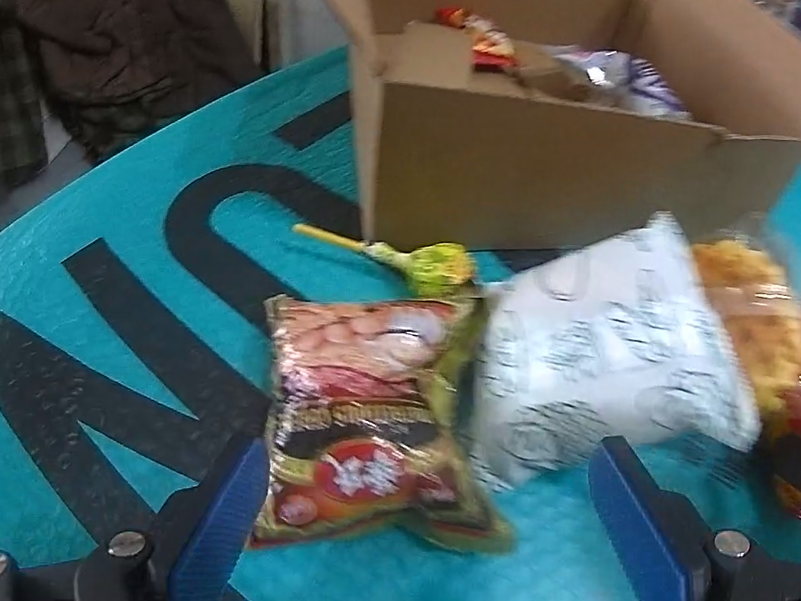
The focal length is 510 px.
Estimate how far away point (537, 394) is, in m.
0.149
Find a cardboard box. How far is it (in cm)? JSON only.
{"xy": [469, 157], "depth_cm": 18.7}
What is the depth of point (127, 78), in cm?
58.5
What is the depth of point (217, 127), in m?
0.268
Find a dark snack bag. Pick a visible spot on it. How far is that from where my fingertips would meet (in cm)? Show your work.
Where the fingertips would meet: at (423, 434), depth ≈ 13.1 cm
Dark snack bag: at (363, 453), depth ≈ 13.7 cm
Ahead = object depth − fingertip depth = 13.7 − 13.1 = 0.6 cm
Right of the fingertips ≈ -1.6 cm
Down from the fingertips ≈ 0.7 cm
Straight-line distance = √(ahead² + right² + down²) = √(0.6² + (-1.6)² + 0.7²) = 1.8 cm
